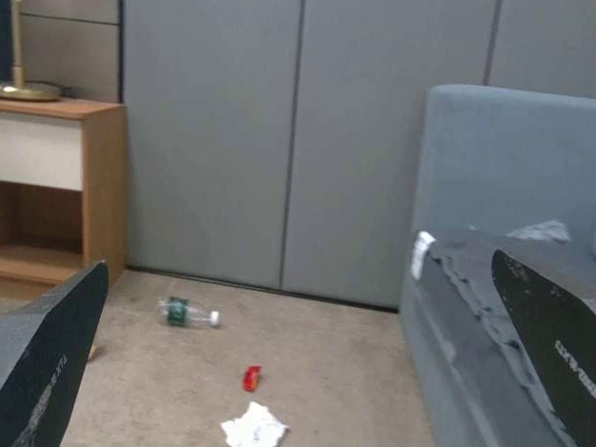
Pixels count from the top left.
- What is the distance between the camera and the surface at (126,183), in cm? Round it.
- It's about 154 centimeters away.
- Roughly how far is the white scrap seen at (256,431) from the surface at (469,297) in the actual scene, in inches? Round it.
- The distance is about 19 inches.
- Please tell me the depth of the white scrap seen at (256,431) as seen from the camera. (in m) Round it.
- Maybe 0.98 meters.
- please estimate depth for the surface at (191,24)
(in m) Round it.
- 1.37 meters, roughly.
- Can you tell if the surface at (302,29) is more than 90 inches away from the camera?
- no
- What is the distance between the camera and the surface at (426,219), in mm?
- 1335 millimeters from the camera.
